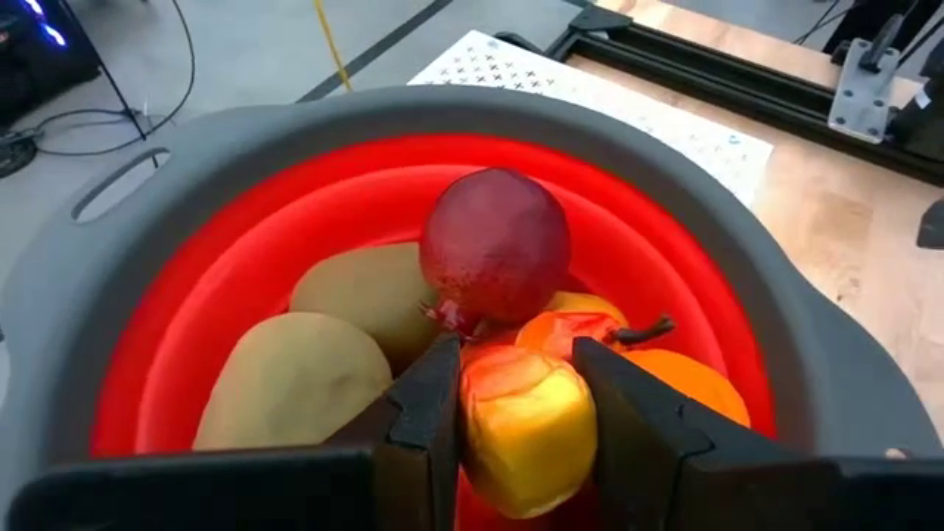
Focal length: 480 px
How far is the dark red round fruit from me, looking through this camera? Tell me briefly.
In this image, the depth of the dark red round fruit is roughly 5.2 in.
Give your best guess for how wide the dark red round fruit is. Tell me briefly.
To grasp the dark red round fruit, the gripper must open about 1.7 in.
